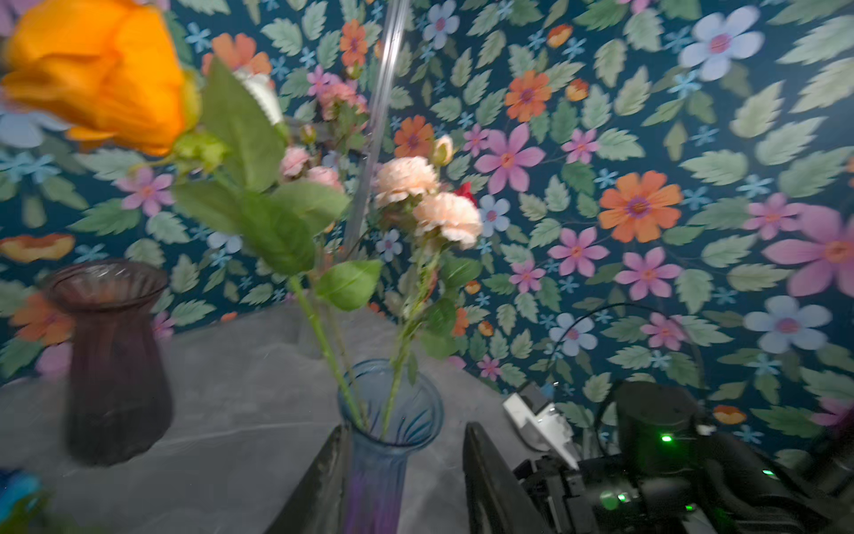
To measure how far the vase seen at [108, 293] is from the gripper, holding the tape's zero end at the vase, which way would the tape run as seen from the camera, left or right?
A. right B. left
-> A.
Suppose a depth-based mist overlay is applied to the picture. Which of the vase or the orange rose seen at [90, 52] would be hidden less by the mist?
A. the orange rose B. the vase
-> A.
